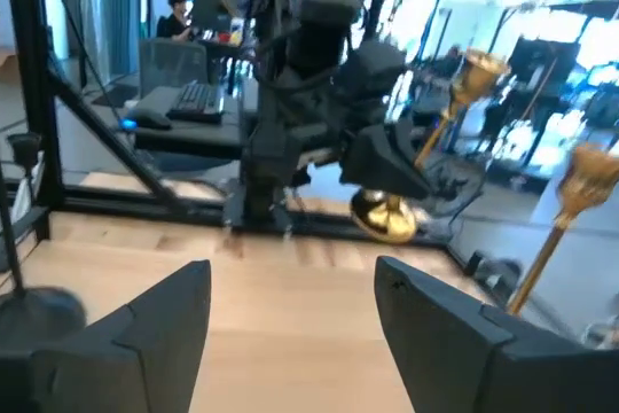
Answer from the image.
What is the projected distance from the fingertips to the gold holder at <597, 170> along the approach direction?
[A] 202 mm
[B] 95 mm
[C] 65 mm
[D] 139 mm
B
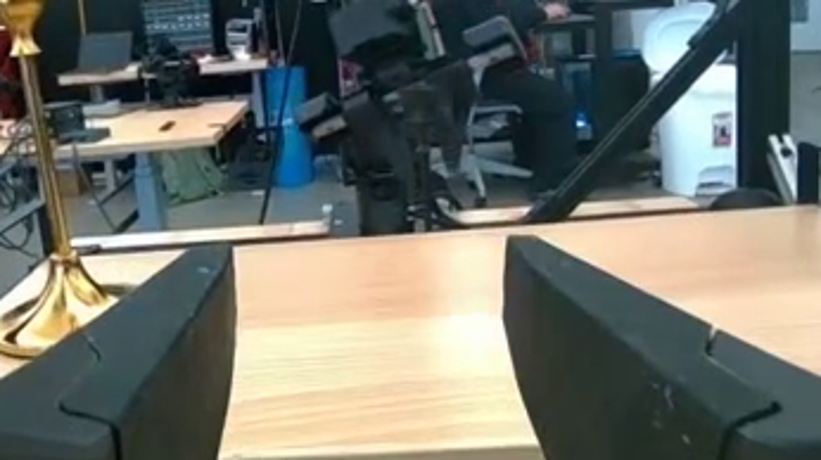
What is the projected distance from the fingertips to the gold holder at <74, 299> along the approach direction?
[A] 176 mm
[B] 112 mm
A
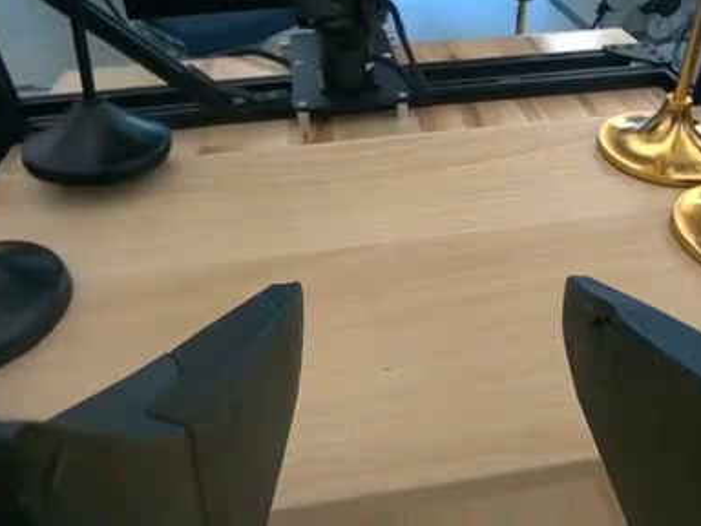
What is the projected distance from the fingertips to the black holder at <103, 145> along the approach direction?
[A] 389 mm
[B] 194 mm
B
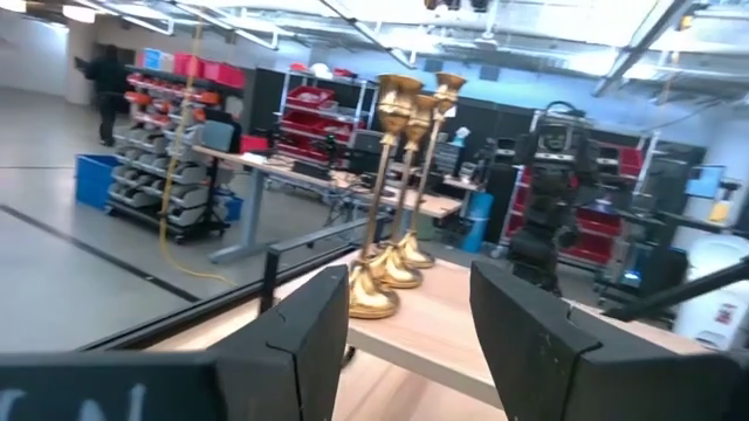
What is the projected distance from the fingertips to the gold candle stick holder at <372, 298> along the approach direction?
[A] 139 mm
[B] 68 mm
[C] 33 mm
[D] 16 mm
A
